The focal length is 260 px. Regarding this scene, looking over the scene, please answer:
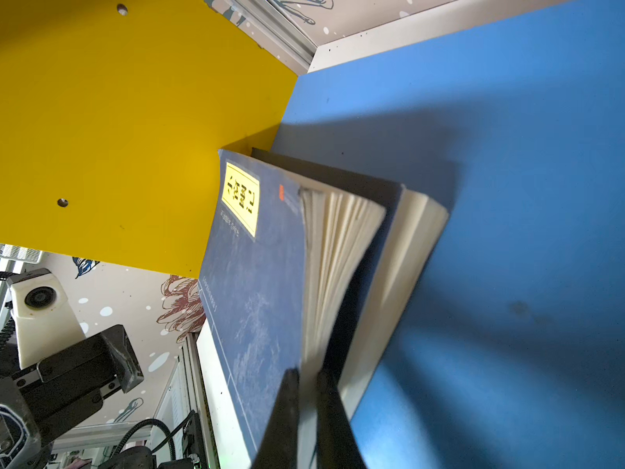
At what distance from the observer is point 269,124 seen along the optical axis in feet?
0.79

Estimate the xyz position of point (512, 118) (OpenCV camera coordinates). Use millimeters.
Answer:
(68, -37, 91)

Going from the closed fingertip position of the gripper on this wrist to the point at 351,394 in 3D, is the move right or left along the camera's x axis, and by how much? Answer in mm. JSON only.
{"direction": "right", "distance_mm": 18}

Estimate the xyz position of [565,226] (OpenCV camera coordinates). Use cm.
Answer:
(7.0, -0.2, 7.4)

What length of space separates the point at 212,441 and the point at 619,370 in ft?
1.95

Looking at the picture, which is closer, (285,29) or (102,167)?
(102,167)

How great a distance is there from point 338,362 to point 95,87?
0.719ft

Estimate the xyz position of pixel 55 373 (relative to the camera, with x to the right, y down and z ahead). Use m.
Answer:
(-0.249, 0.126, 0.252)

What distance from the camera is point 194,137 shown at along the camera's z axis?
0.694 feet

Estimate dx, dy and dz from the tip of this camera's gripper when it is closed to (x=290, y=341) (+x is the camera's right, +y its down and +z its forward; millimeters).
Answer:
(-5, -12, 5)

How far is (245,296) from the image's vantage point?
0.15 metres

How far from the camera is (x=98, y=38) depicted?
0.545 feet

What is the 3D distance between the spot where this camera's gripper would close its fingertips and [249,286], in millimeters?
66

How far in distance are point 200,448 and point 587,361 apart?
1.965 ft

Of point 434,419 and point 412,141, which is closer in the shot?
point 434,419

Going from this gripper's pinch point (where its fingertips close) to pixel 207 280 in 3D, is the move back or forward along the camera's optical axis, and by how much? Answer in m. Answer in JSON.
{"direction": "forward", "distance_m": 0.128}

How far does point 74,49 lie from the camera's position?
6.39 inches

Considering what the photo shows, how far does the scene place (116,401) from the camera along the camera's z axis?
2.256ft

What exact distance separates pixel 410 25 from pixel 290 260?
1.298 ft

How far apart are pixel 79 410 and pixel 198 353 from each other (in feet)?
1.26

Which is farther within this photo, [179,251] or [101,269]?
[101,269]

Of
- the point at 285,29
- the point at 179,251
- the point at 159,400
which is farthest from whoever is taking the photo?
the point at 159,400

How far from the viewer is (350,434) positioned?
6.6 centimetres

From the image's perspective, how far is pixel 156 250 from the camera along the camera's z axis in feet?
0.73

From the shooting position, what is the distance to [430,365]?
0.09 metres

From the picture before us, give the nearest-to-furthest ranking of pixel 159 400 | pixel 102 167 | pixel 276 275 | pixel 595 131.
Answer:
pixel 595 131 < pixel 276 275 < pixel 102 167 < pixel 159 400

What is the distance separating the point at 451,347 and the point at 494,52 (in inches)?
4.12
